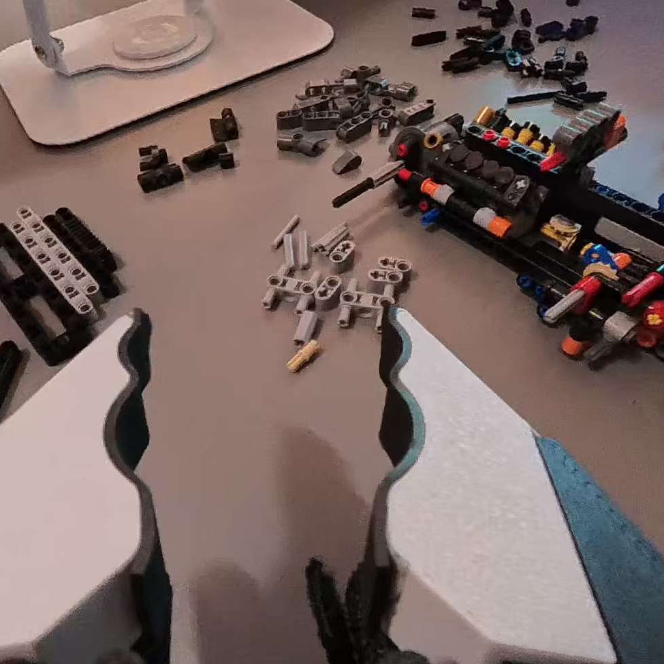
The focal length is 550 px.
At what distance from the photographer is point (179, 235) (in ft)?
0.924

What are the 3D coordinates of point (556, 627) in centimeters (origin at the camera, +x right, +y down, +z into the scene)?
(2.5, 3.5, 6.4)

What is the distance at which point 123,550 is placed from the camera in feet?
0.220

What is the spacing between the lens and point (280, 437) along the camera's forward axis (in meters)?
0.206

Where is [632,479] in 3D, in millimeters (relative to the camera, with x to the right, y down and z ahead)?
(99, 52, 197)

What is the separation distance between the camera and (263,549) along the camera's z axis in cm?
17.8

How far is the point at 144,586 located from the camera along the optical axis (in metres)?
0.067

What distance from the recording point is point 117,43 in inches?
15.49

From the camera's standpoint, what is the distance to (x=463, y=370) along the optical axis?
4.39 inches

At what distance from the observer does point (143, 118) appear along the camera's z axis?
13.97 inches

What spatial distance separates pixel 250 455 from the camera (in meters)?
0.200

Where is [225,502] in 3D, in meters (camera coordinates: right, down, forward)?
(-0.040, 0.062, 0.188)
